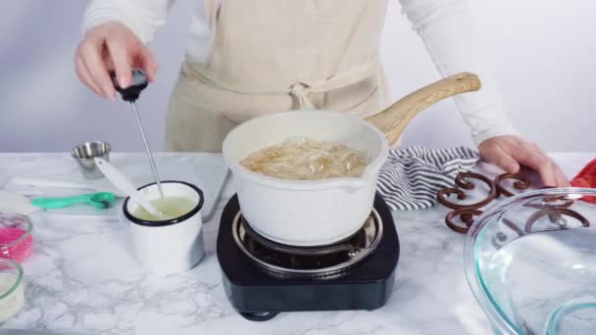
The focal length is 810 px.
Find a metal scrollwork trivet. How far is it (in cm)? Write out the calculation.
Position in the image: (494, 192)
Edge pixels: (437, 196), (588, 221)
Size in pixels = √((588 − 437)² + (221 − 196)²) = 153 px
Real size ≈ 20.0 cm
Distance = focal length × real size / size in pixels = 810 × 20.0 / 153 = 105.9 cm
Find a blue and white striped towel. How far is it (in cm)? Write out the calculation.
Position in the image: (422, 174)
Edge pixels: (378, 192), (477, 153)
Size in pixels = √((477 − 378)² + (192 − 153)²) = 106 px
Real size ≈ 15.0 cm
Distance = focal length × real size / size in pixels = 810 × 15.0 / 106 = 114.6 cm
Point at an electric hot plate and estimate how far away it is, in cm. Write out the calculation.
Position in the image: (307, 268)
Edge pixels: (223, 270), (397, 263)
Size in pixels = √((397 − 223)² + (270 − 263)²) = 174 px
Real size ≈ 19.5 cm
Distance = focal length × real size / size in pixels = 810 × 19.5 / 174 = 90.8 cm
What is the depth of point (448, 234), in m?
1.043
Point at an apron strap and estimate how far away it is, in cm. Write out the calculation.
Position in the image: (292, 88)
Edge pixels: (184, 71), (372, 74)
Size in pixels = √((372 − 184)² + (74 − 71)²) = 188 px
Real size ≈ 29.7 cm
Distance = focal length × real size / size in pixels = 810 × 29.7 / 188 = 128.0 cm
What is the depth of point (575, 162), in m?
1.202
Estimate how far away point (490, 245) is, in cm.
94.0
